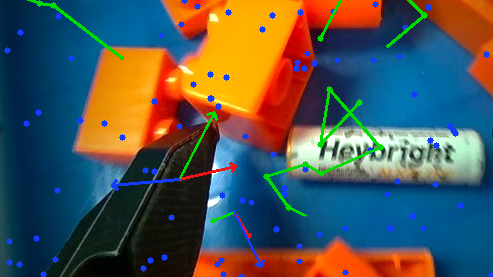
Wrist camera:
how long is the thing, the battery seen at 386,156 5.0 centimetres
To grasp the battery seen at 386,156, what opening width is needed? 1.4 centimetres
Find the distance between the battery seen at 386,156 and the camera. 10.1 centimetres
